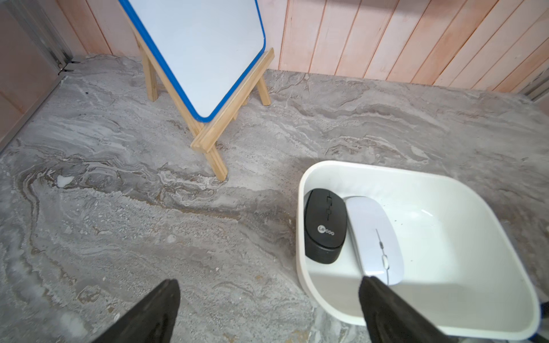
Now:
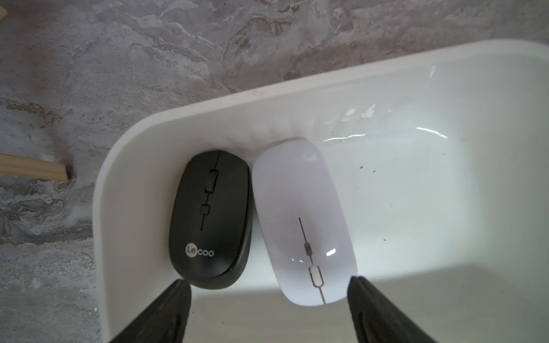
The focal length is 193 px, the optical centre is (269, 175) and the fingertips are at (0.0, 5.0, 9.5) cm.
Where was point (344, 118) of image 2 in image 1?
[390, 193]
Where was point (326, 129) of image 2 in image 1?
[379, 197]
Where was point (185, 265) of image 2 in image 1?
[313, 237]
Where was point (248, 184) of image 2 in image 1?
[345, 210]
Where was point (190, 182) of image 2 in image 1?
[317, 199]
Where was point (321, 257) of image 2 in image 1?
[387, 253]
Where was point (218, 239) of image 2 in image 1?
[336, 227]
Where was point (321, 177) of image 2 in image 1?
[382, 216]
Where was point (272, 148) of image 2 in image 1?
[354, 197]
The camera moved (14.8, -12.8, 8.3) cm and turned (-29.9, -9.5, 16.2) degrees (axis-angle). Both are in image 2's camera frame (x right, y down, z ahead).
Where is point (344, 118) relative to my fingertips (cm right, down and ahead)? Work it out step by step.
Match in image 1: (390, 193)
Lens distortion: small
Corrected for the turn = (390, 193) rotated by (29.9, 9.5, -16.2) degrees = (449, 28)
Parallax in x = 449 - 344 = 105 px
Pixels from centre = 449 - 269 = 180 px
Depth = (focal length * move right - pixels from centre * move ahead) / parallax = (193 * 14.8 - 180 * 8.3) / 105 = (2856.4 - 1494) / 105 = 1362.4 / 105 = 13.0 cm
Right of the camera: about 5.0 cm
Down from the camera: about -3.6 cm
From the fingertips = (right, down, depth) - fingertips = (5.0, -3.6, 13.0) - (0.0, 5.0, 9.5) = (5.0, -8.6, 3.5) cm
Between the fingers? no
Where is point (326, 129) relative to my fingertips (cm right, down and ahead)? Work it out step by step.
Match in image 1: (379, 197)
Lens distortion: small
Corrected for the turn = (379, 197) rotated by (29.9, 9.5, -16.2) degrees = (432, 40)
Parallax in x = 432 - 326 = 106 px
Pixels from centre = 432 - 269 = 163 px
Depth = (focal length * move right - pixels from centre * move ahead) / parallax = (193 * 14.8 - 163 * 8.3) / 106 = (2856.4 - 1352.9) / 106 = 1503.5 / 106 = 14.2 cm
Right of the camera: about 4.2 cm
Down from the camera: about -3.1 cm
From the fingertips = (right, down, depth) - fingertips = (4.2, -3.1, 14.2) - (0.0, 5.0, 9.5) = (4.2, -8.1, 4.7) cm
Between the fingers? no
